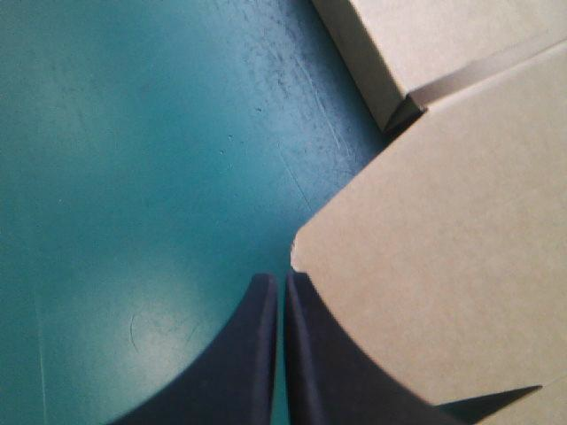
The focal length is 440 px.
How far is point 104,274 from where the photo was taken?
33.5cm

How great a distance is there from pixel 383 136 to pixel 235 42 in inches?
5.35

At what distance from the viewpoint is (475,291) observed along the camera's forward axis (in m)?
0.239

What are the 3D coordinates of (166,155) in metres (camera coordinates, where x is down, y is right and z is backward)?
(-0.027, -0.087, -0.340)

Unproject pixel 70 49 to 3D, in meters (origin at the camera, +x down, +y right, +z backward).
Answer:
(-0.114, -0.168, -0.356)

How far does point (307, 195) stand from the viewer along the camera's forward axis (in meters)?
0.326

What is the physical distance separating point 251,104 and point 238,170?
5.2 centimetres

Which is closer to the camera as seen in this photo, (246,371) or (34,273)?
(246,371)

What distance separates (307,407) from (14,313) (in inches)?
13.76

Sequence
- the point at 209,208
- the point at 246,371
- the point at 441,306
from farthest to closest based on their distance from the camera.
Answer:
the point at 209,208
the point at 441,306
the point at 246,371

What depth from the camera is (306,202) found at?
0.326 metres

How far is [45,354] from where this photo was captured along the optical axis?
332 mm

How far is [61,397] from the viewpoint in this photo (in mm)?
327

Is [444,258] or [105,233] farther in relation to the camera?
[105,233]

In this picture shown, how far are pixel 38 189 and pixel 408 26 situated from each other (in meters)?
0.309

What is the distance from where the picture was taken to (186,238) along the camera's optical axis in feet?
1.088

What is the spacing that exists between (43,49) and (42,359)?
243 mm

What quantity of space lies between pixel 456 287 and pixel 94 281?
0.256m

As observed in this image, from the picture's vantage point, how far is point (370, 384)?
6.9cm

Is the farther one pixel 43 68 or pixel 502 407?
pixel 43 68

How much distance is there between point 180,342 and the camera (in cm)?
32.4

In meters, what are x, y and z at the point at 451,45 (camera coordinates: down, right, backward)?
(-0.106, 0.125, -0.322)

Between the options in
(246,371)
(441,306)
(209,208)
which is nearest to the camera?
(246,371)
